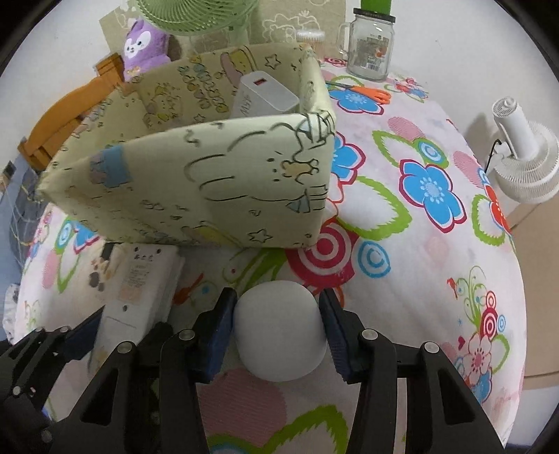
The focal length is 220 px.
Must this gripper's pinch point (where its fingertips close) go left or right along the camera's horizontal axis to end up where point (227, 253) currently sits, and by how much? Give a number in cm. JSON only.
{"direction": "left", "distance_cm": 3.7}

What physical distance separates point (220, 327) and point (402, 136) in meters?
0.26

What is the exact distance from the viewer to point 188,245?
0.15m

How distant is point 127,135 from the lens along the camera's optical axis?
0.16 metres

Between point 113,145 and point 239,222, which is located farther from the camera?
point 113,145

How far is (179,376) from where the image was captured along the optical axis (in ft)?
0.17

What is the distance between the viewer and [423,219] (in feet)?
0.49

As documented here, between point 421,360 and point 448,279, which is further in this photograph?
point 448,279

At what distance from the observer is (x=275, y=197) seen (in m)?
0.09

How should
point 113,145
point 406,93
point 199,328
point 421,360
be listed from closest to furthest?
point 421,360, point 199,328, point 113,145, point 406,93

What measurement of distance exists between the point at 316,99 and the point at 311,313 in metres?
0.10

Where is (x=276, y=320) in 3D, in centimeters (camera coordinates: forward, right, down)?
(10.1, -0.1, 4.0)

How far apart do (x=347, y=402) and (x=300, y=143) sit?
141 millimetres

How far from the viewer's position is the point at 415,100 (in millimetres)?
248

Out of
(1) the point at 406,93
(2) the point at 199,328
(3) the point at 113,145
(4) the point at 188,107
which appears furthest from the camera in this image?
(1) the point at 406,93

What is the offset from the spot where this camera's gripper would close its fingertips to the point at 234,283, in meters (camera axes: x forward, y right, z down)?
(0.011, -0.030, -0.007)

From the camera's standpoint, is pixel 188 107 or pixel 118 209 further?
pixel 188 107

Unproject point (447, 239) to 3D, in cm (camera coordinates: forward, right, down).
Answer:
(14.1, 14.3, 0.0)

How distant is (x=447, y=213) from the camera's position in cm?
15.1

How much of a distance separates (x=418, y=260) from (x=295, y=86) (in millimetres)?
181

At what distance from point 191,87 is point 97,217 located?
15.0 centimetres

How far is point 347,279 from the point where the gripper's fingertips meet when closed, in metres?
0.05

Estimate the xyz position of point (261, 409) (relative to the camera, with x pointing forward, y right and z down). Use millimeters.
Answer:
(102, -10, 105)

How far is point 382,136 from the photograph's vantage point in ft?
0.66

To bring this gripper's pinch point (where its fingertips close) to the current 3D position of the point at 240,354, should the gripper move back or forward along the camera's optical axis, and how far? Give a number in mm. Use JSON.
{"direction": "back", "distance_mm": 28}

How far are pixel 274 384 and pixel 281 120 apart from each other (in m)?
0.14

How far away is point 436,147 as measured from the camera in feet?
0.63
